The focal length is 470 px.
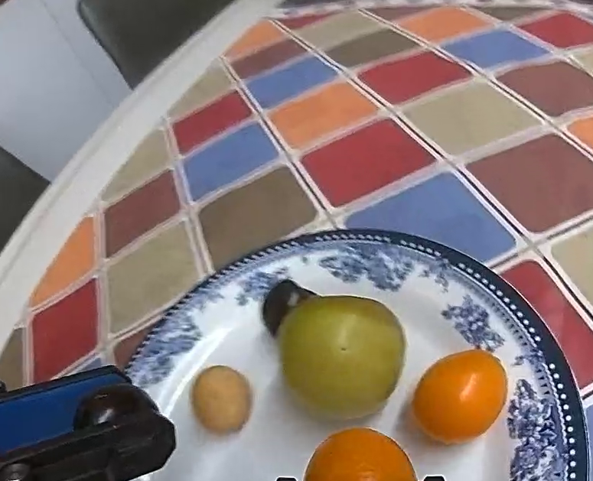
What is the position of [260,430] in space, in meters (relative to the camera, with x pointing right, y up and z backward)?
(-0.017, -0.080, -0.189)

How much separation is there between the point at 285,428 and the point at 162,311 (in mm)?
114

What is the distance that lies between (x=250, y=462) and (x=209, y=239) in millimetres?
147

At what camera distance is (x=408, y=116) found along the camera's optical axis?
1.000 feet

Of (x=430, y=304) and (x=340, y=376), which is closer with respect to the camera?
(x=340, y=376)

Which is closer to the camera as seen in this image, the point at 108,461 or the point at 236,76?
the point at 108,461

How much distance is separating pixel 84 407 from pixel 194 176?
0.241 meters

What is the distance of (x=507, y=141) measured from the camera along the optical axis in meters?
0.260

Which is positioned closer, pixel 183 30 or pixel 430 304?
pixel 430 304

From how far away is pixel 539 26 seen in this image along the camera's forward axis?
35.2 cm

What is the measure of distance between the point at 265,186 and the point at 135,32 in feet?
1.829

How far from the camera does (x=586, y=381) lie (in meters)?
0.155

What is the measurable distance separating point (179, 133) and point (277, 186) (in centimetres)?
15.2

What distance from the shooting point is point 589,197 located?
0.214 m

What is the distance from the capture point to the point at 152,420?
0.123 meters

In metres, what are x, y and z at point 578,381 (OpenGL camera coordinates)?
(0.111, -0.051, -0.156)

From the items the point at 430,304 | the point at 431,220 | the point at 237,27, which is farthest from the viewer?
the point at 237,27

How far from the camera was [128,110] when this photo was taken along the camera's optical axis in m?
0.502

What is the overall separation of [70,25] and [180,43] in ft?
1.304

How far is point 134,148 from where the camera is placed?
1.381 feet

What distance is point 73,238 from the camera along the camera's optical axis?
364 millimetres

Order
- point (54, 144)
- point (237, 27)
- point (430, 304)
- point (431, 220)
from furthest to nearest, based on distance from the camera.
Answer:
point (54, 144) → point (237, 27) → point (431, 220) → point (430, 304)

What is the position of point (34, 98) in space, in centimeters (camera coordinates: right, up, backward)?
(-55.7, 33.8, -87.4)
